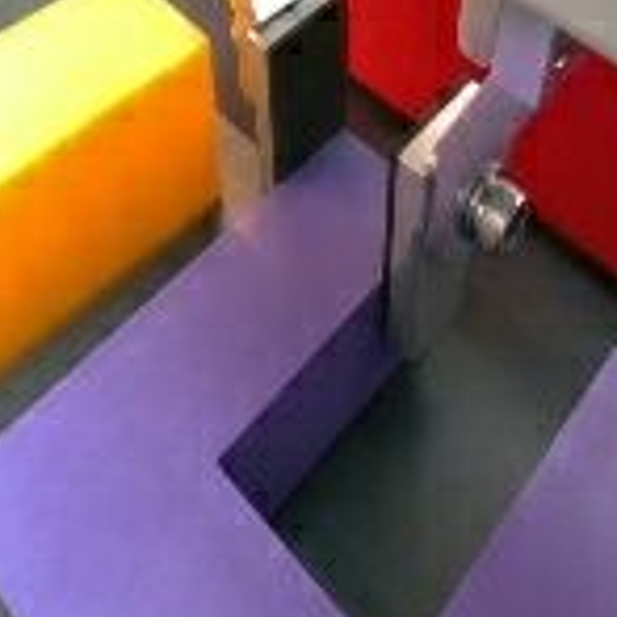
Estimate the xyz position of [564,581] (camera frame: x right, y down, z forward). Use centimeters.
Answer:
(4.4, 3.5, 10.9)

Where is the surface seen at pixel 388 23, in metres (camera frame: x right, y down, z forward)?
(0.023, -0.060, 0.191)

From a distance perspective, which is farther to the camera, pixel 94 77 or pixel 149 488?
pixel 94 77

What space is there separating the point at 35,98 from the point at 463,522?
118 mm

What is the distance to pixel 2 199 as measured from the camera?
0.462ft

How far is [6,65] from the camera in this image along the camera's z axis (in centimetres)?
15.8

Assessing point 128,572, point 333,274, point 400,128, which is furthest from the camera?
point 400,128

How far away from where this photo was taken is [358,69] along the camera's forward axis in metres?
0.208

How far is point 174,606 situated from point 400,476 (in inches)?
2.23

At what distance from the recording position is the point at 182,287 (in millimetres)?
143

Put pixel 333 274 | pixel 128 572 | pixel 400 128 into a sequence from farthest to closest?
1. pixel 400 128
2. pixel 333 274
3. pixel 128 572

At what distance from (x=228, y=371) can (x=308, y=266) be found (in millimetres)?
28

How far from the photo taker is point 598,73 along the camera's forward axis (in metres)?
0.149

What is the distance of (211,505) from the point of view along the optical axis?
0.381ft

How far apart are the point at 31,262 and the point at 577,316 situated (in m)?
0.133

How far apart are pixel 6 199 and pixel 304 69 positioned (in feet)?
0.223

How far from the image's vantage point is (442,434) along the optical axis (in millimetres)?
148

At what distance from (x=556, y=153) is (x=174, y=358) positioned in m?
0.101

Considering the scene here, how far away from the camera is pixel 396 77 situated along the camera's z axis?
0.198 meters

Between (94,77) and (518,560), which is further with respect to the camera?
(94,77)

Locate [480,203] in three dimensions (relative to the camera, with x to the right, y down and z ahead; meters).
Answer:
(0.033, -0.015, 0.128)

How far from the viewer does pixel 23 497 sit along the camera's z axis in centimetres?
11.8

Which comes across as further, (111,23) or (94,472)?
(111,23)
